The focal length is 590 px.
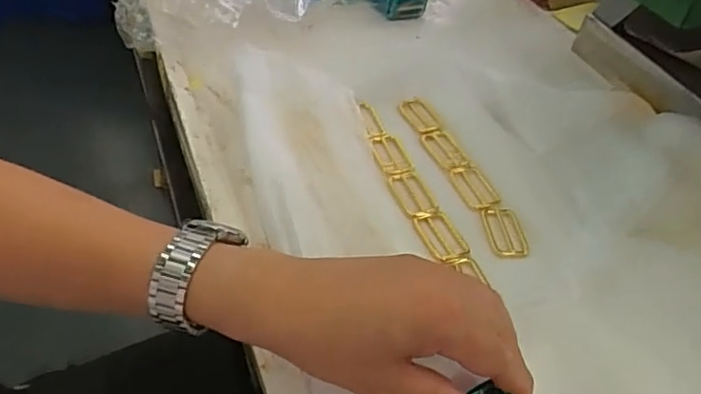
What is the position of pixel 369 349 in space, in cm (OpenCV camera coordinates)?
(1.0, 7.9, 30.4)

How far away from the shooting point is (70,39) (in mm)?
2012

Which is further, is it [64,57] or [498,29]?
[64,57]

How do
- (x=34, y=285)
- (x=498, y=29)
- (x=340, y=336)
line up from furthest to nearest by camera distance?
(x=498, y=29) → (x=34, y=285) → (x=340, y=336)

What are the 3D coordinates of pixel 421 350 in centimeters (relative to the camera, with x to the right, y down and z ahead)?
(3.7, 7.9, 30.3)

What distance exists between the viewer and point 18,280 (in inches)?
13.39

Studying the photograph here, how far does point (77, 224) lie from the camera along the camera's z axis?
0.335 m

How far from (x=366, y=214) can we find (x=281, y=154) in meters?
0.090

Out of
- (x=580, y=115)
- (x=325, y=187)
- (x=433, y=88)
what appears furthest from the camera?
(x=433, y=88)

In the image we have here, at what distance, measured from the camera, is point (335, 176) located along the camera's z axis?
1.632ft

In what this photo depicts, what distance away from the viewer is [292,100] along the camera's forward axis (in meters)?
0.537

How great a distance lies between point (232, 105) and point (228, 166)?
8.0cm

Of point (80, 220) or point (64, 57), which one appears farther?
point (64, 57)

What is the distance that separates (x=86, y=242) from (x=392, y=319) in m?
0.180

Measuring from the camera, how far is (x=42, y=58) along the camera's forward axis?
2062 mm

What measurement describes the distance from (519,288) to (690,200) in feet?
0.673

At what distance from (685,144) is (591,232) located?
0.149 meters

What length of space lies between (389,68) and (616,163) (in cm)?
24.5

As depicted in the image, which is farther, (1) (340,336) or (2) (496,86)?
(2) (496,86)

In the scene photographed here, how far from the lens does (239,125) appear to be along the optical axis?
52.7 centimetres

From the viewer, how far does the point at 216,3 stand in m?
0.603

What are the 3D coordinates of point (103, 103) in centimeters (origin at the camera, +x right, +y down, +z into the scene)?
(-91.6, -34.8, 217.4)

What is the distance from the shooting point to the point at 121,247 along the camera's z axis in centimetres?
33.5
